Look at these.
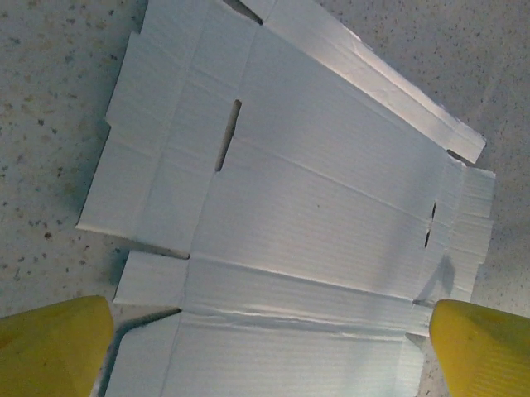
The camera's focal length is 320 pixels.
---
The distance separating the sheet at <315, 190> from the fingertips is one hundred twenty millimetres.
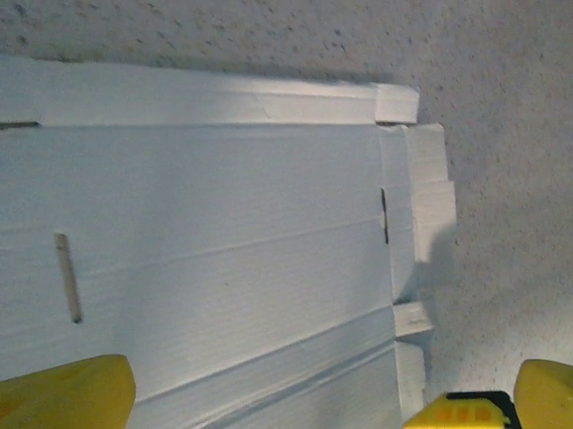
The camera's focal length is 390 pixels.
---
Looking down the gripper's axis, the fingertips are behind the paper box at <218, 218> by one hundred twenty millimetres.
